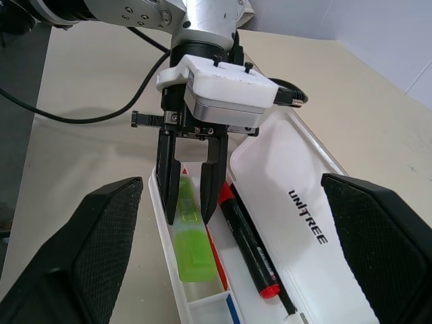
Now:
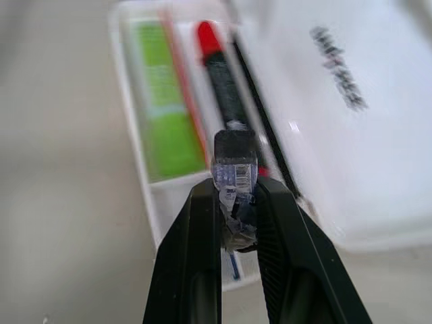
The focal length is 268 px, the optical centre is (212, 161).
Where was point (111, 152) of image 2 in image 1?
[147, 277]
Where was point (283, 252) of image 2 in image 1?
on the gripper
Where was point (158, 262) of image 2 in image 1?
on the gripper
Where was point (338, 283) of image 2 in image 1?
on the gripper
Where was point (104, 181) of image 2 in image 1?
[141, 303]
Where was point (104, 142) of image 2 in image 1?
[142, 269]
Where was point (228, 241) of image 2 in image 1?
out of view
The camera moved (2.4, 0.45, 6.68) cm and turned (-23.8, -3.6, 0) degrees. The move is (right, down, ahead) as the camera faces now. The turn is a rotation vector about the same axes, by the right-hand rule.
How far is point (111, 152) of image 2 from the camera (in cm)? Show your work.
Same point in image 1: (147, 277)
Lens distortion: small
Without the rotation = (147, 277) rotated by (23.8, 3.6, 0) degrees = (169, 158)
Disparity in x = 169 - 111 = 58 px
Pixels from centre = 169 - 212 = -43 px
Depth = (focal length · move right - pixels from centre · move ahead) / disparity = (268 · 2.4 - (-43) · 6.68) / 58 = (643.2 - (-287.24)) / 58 = 930.44 / 58 = 16.0 cm
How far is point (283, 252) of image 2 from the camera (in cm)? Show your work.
Same point in image 1: it moves with the camera, so can't triangulate
Depth by eye ≈ 6.0 cm
